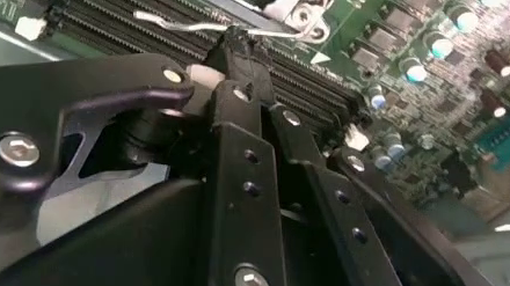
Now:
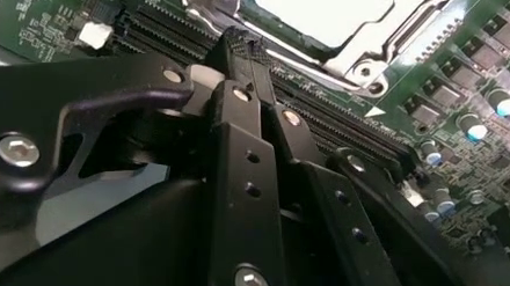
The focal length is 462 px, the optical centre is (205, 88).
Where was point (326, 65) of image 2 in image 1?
[265, 11]
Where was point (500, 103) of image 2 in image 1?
[434, 43]
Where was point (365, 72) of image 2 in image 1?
[303, 16]
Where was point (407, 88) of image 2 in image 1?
[348, 33]
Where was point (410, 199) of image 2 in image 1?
[355, 139]
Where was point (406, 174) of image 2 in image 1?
[351, 116]
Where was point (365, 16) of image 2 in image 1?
out of view
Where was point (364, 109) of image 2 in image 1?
[309, 55]
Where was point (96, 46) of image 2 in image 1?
out of view
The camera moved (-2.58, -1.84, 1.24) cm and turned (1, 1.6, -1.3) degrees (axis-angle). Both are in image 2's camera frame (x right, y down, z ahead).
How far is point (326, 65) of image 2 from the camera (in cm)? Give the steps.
Match in image 1: (265, 11)
Lens distortion: small
Corrected for the turn = (265, 11) rotated by (-1, -1.6, 1.3) degrees = (253, 21)
Shift in x = 253 - 326 = -73 px
Pixels from centre = 253 - 205 = 48 px
Depth = (focal length · move right - pixels from centre · move ahead) / shift = (462 · (-2.58) - 48 · 1.24) / (-73) = (-1191.96 - 59.52) / (-73) = -1251.48 / (-73) = 17.1 cm
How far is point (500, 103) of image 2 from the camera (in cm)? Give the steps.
Match in image 1: (434, 43)
Lens distortion: small
Corrected for the turn = (434, 43) rotated by (-1, -1.6, 1.3) degrees = (419, 57)
Shift in x = 419 - 500 = -81 px
Pixels from centre = 419 - 205 = 214 px
Depth = (focal length · move right - pixels from centre · move ahead) / shift = (462 · (-2.58) - 214 · 1.24) / (-81) = (-1191.96 - 265.36) / (-81) = -1457.32 / (-81) = 18.0 cm
